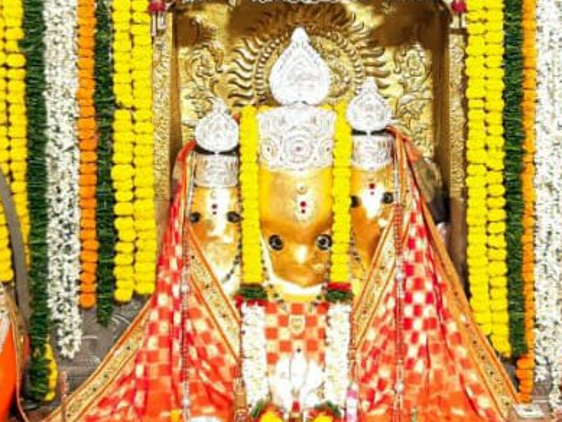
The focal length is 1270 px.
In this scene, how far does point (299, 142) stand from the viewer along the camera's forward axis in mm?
5789

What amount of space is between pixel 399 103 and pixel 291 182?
3.25ft

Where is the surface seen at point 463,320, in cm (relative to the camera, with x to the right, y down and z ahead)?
(84, 50, 582)

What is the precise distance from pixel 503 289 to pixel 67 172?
2.08 meters

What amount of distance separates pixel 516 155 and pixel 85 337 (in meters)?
2.19

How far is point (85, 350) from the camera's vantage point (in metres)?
6.05

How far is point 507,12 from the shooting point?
5677 mm

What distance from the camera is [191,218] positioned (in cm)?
590

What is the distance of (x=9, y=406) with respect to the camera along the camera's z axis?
5.80 metres

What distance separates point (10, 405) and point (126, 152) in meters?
1.27

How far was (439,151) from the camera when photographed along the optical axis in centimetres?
633

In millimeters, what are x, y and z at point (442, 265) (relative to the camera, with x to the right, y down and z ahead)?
(749, 250, 5847)

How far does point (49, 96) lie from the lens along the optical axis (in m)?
5.80

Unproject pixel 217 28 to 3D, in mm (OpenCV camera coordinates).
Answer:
(-324, -935, 6483)

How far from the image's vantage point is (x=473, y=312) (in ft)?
19.2

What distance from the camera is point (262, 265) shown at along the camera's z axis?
5.89m

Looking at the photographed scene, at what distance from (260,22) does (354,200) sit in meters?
1.16

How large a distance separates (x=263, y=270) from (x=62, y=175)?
1.02 metres
